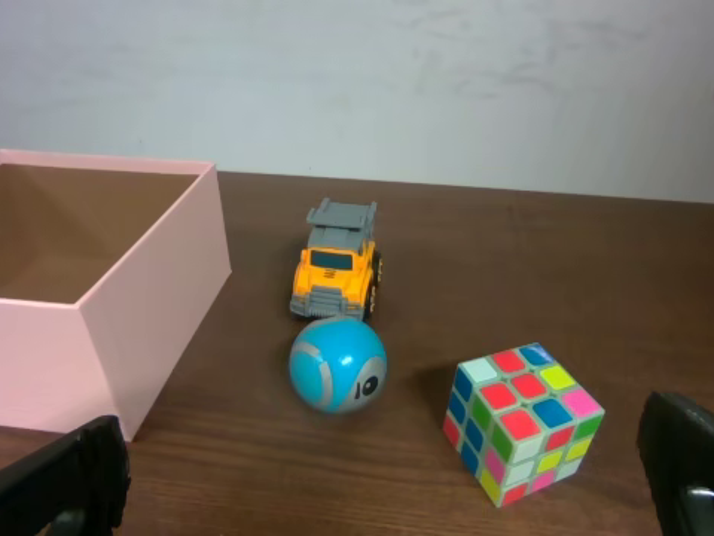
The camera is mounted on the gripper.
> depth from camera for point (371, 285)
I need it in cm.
38.3 centimeters or so.
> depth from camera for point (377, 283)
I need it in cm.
41.0 centimeters or so.
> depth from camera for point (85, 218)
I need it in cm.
41.9 centimeters or so.
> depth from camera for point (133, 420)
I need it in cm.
28.5 centimeters or so.
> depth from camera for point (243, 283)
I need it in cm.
42.2 centimeters or so.
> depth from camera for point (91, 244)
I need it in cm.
43.4 centimeters or so.
